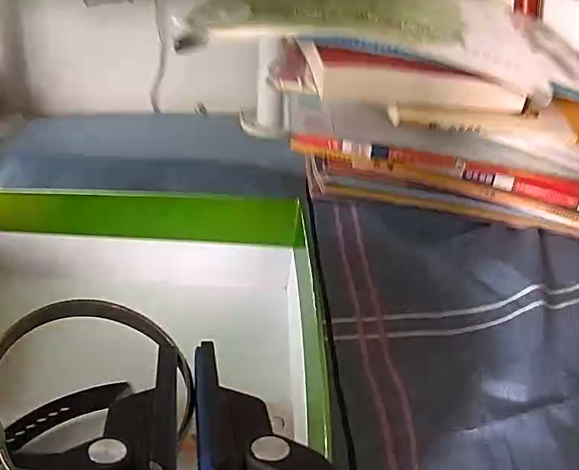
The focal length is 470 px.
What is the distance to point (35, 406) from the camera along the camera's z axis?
8.78 inches

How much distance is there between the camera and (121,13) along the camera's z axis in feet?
1.62

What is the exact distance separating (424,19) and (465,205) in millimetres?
162

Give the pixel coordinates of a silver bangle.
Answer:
(72, 311)

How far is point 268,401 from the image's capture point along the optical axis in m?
0.25

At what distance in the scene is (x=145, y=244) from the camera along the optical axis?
291 mm

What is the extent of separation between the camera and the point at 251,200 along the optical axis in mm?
280

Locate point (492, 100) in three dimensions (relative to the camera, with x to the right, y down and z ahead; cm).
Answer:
(16.0, -10.0, 33.0)

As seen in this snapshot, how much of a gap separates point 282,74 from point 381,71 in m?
0.10

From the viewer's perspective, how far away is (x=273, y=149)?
497 mm

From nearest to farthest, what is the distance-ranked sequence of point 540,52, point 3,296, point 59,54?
point 3,296 → point 540,52 → point 59,54

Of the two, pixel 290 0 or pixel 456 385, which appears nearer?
pixel 456 385

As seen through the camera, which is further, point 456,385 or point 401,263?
point 401,263

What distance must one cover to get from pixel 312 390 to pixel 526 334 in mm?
187

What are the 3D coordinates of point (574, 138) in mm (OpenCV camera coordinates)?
(250, -80, 350)

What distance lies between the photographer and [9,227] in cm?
27.7

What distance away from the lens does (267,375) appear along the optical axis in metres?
0.27

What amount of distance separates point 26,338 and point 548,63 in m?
0.42
